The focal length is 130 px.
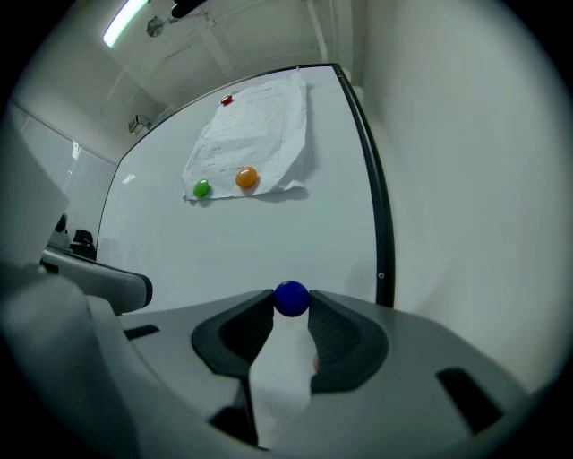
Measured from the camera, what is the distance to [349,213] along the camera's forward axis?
134mm

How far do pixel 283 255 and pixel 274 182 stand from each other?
0.082 meters

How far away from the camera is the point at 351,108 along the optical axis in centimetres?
16.1

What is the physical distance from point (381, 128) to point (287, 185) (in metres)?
0.166

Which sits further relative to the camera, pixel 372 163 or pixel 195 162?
pixel 195 162

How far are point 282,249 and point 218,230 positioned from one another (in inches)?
3.41

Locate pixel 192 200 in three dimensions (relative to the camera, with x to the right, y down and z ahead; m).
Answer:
(-0.148, -0.041, 0.182)

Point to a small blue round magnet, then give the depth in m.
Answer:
(291,298), 0.105 m

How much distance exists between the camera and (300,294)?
10.6cm

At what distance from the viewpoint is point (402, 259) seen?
0.116 meters

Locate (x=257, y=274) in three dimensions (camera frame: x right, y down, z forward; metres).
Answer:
(-0.034, 0.052, 0.140)

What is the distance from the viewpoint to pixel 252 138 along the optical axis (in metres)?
0.181

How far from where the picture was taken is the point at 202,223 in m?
0.168

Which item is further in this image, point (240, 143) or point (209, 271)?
point (240, 143)

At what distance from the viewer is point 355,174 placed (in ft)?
0.461

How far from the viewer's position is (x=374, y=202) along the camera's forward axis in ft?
0.428

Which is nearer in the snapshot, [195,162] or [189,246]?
[189,246]

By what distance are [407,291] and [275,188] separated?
7.28 inches
